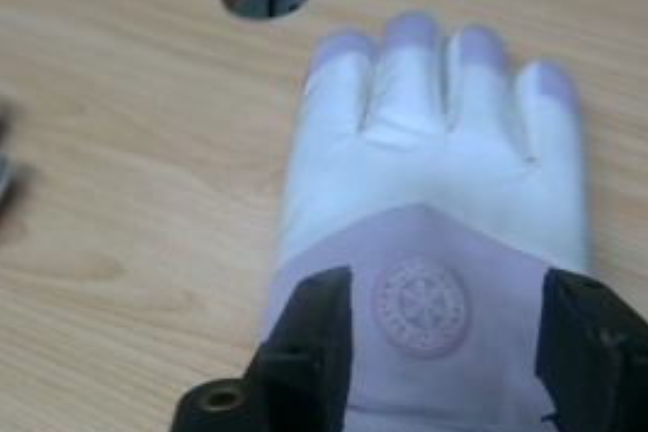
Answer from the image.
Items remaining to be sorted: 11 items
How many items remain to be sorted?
There are 11 items remaining to be sorted.

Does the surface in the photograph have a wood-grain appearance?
Yes, the surface has a wood-grain appearance.

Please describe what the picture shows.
The picture shows a white and light purple glove lying on a wood-grain surface, with the black jaws of a gripper visible at the lower edge.

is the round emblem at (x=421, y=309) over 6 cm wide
No.

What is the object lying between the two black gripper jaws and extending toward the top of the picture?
A glove

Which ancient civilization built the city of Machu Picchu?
The Inca civilization

